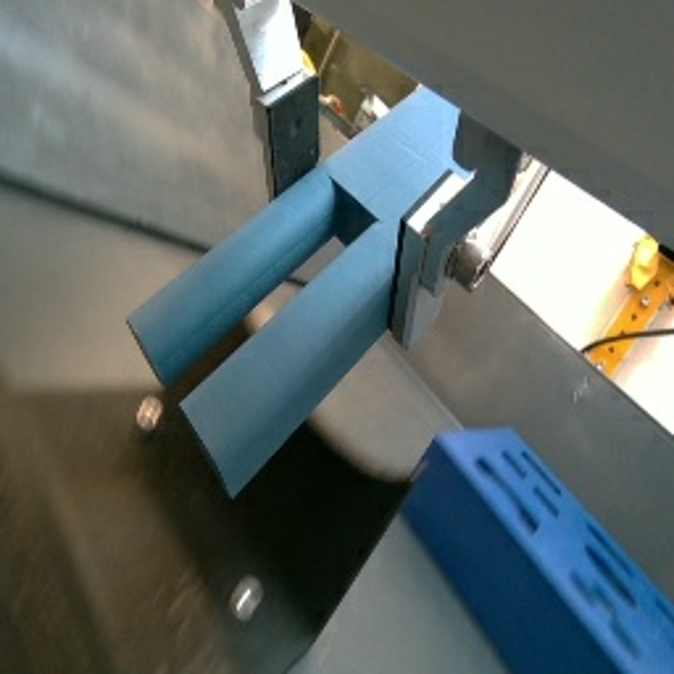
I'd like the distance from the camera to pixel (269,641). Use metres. ~0.151 metres.
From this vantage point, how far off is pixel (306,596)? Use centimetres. ~16.5 centimetres.
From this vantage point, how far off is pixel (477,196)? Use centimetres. ~10.1 centimetres.
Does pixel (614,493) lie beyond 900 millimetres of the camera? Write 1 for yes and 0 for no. 0
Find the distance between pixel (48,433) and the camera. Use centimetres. ~15.3 centimetres.
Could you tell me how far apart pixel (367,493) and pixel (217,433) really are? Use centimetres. ~7.4 centimetres.
